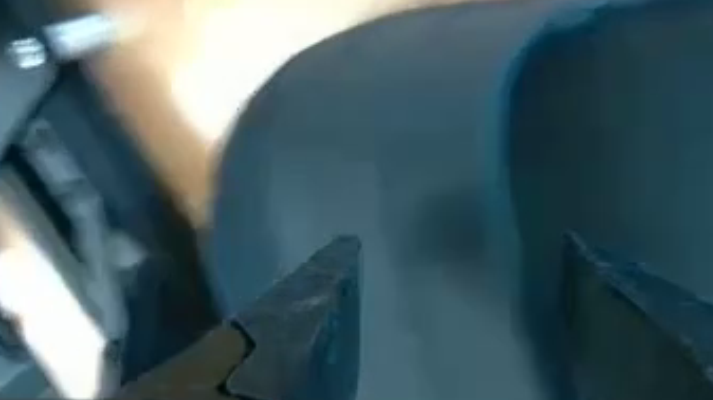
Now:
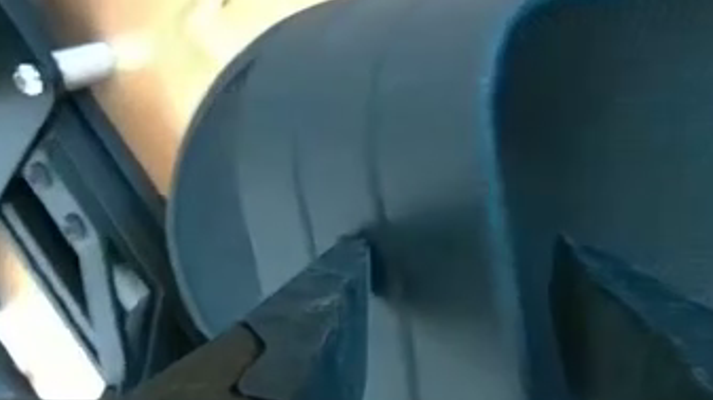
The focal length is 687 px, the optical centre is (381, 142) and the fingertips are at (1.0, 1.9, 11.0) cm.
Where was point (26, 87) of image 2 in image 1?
[22, 61]
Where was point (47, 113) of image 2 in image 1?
[45, 83]
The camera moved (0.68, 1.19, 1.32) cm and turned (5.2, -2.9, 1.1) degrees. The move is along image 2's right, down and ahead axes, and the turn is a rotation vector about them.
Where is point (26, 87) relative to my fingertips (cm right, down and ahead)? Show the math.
Same point in image 1: (22, 61)
Lens distortion: small
Without the rotation = (22, 61) rotated by (-5.2, 2.9, -1.1) degrees = (66, 131)
Parallax in y = 131 - 87 = 44 px
Pixels from centre = 131 - 142 = -11 px
Depth = (focal length * move down - pixels from centre * move ahead) / parallax = (687 * 1.19 - (-11) * 1.32) / 44 = (817.53 - (-14.52)) / 44 = 832.05 / 44 = 18.9 cm
Right of the camera = (x - centre x) * depth / focal length = (26 - 381) * 18.9 / 687 = -9.8 cm
Down from the camera = (y - centre y) * depth / focal length = (87 - 142) * 18.9 / 687 = -1.5 cm
Offset = (right, down, depth) - fingertips = (-9.8, -1.5, 18.9) - (1.0, 1.9, 11.0) = (-10.8, -3.4, 7.9) cm
If I closed now, would that point be between the fingertips? no
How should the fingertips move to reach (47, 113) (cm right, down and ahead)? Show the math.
Same point in image 1: (45, 83)
Lens distortion: small
Without the rotation = (45, 83) rotated by (-5.2, 2.9, -1.1) degrees = (88, 152)
Parallax in x = 88 - 47 = 41 px
Pixels from centre = 88 - 381 = -293 px
Depth = (focal length * move right - pixels from centre * move ahead) / parallax = (687 * 0.68 - (-293) * 1.32) / 41 = (467.16 - (-386.76)) / 41 = 853.92 / 41 = 20.8 cm
Right of the camera = (x - centre x) * depth / focal length = (47 - 381) * 20.8 / 687 = -10.1 cm
Down from the camera = (y - centre y) * depth / focal length = (113 - 142) * 20.8 / 687 = -0.9 cm
Offset = (right, down, depth) - fingertips = (-10.1, -0.9, 20.8) - (1.0, 1.9, 11.0) = (-11.1, -2.8, 9.8) cm
If I closed now, would that point be between the fingertips? no
